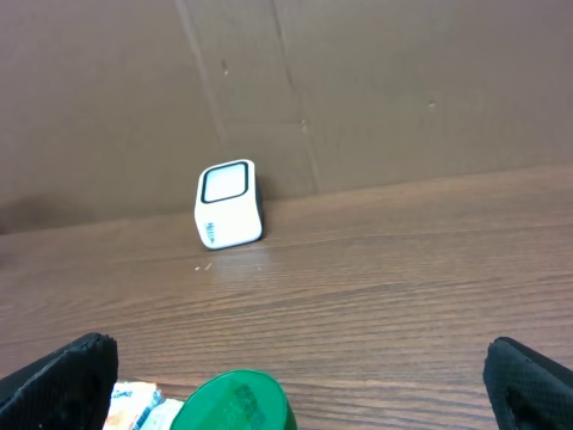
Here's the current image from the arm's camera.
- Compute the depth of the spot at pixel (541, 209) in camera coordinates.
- Roughly 0.434m.
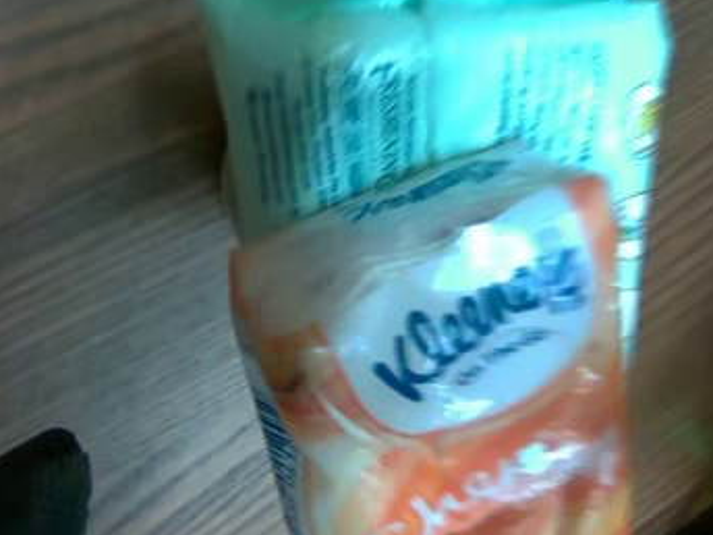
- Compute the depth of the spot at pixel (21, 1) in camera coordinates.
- Roughly 0.169m.
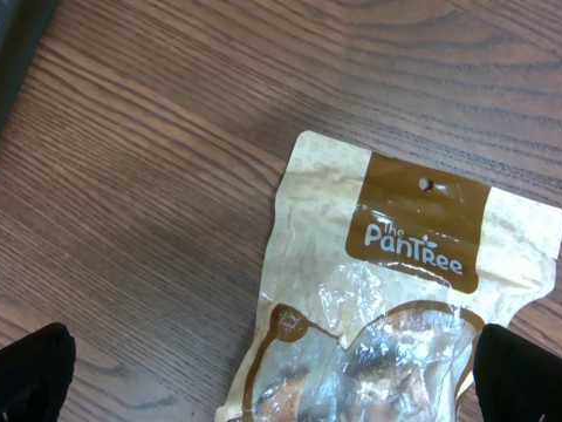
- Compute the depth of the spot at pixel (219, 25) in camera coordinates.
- Roughly 0.229m.
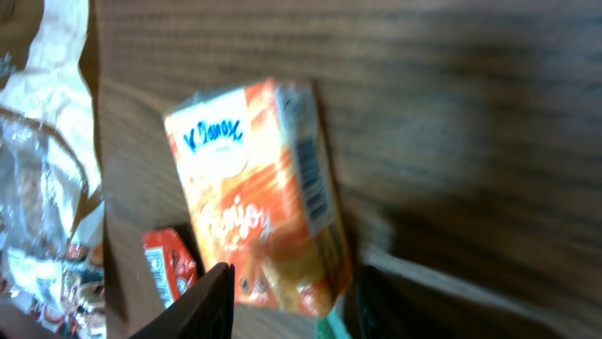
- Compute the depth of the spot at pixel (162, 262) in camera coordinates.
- Roughly 0.159m.
